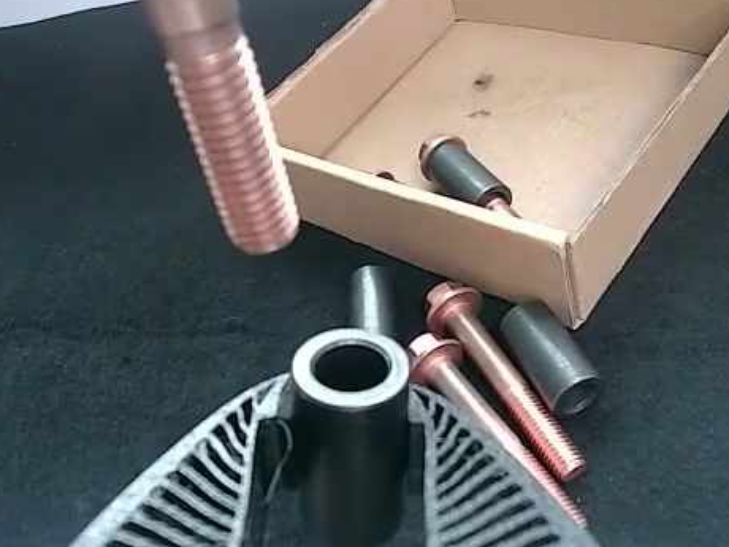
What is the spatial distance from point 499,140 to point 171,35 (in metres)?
0.233

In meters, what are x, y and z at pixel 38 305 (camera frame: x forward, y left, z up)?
(0.337, 0.152, -0.015)

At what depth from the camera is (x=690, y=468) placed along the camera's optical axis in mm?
194

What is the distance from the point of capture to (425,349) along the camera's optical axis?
222mm

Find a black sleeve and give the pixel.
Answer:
(351, 387)

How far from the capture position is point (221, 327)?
0.942ft

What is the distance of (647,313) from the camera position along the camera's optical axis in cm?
22.9

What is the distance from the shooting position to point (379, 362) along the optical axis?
0.123m

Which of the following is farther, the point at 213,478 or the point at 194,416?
the point at 194,416

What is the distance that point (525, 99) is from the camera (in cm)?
31.0

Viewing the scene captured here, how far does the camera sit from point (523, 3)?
0.331 meters

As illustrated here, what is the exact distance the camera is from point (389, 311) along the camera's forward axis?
24.1 cm

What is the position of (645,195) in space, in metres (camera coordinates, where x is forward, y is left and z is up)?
(0.235, -0.091, 0.025)

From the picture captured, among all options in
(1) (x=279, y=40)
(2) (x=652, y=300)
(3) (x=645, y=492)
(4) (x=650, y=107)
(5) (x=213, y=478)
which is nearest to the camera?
(5) (x=213, y=478)

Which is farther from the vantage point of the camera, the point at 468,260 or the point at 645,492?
the point at 468,260

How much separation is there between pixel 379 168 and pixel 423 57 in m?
0.078

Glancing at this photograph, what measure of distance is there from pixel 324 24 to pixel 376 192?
21.4cm

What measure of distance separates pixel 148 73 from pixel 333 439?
392mm
